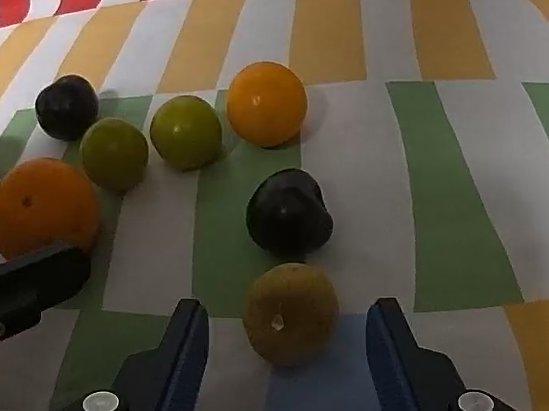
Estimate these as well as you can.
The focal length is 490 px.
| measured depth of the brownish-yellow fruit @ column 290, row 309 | 0.124 meters |
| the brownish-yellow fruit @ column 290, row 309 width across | 0.024 meters |
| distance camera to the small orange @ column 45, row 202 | 0.147 meters |
